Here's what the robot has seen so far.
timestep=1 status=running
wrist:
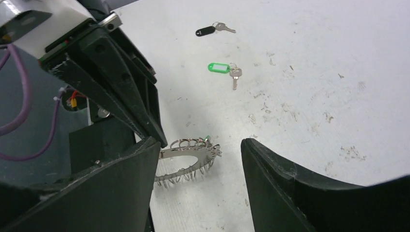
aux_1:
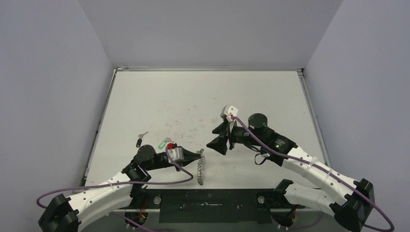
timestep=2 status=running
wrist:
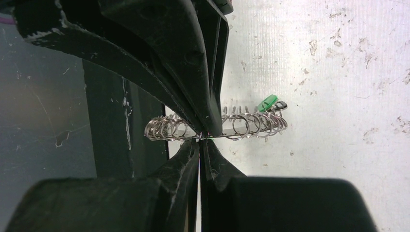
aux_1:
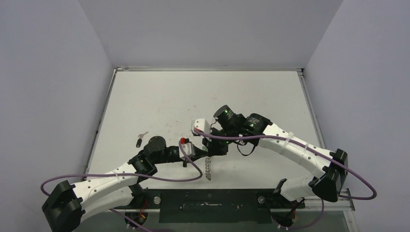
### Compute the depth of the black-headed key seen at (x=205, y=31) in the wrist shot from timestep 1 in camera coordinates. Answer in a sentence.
The depth is 50.6 cm.

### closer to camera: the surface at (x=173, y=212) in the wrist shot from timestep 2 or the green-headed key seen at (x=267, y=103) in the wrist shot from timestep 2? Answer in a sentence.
The surface at (x=173, y=212) in the wrist shot from timestep 2 is nearer the lens.

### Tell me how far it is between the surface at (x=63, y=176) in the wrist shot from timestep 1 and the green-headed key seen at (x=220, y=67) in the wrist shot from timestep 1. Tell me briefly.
Roughly 38.2 cm.

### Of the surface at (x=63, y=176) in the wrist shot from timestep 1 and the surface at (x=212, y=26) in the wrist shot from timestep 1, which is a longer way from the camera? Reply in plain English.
Looks like the surface at (x=212, y=26) in the wrist shot from timestep 1.

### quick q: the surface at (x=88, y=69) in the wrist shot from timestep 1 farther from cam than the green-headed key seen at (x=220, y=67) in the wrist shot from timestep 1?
nope

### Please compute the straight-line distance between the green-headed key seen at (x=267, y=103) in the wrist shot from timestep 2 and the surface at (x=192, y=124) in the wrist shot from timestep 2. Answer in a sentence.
My estimate is 20.0 cm.

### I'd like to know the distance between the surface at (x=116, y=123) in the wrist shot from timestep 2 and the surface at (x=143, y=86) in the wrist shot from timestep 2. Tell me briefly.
Just about 27.6 cm.

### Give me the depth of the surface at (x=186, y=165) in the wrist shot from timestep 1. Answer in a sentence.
The camera is 37.8 cm from the surface at (x=186, y=165) in the wrist shot from timestep 1.

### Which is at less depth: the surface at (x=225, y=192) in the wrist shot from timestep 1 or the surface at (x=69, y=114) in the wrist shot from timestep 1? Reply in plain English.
Looks like the surface at (x=225, y=192) in the wrist shot from timestep 1.

